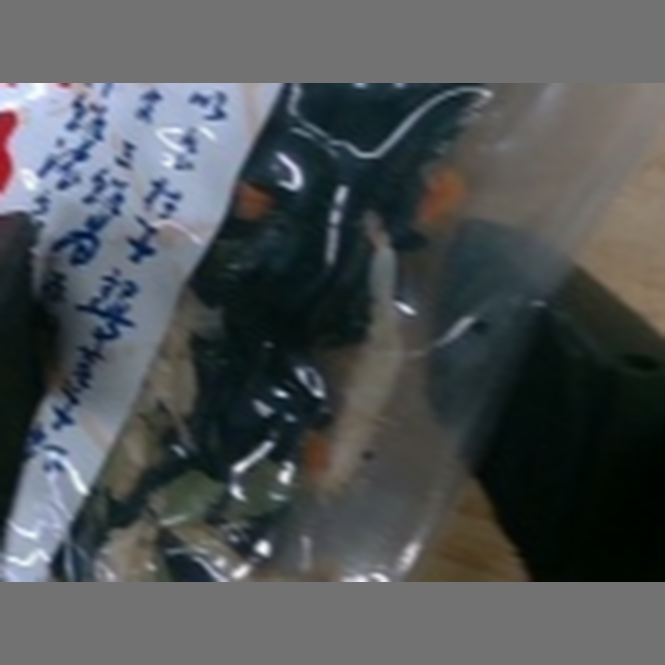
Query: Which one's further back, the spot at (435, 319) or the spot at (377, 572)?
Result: spot at (377, 572)
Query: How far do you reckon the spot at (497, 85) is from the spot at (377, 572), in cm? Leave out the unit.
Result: 5.7
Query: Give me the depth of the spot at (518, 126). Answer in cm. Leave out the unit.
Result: 9.8
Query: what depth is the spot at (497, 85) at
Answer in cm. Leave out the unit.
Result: 9.9
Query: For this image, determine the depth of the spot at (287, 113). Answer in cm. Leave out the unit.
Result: 9.9
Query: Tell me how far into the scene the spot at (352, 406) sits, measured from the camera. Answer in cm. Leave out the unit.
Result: 10.4
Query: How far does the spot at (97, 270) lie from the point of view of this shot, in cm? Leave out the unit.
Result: 10.1
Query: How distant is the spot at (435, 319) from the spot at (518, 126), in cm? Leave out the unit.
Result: 2.4
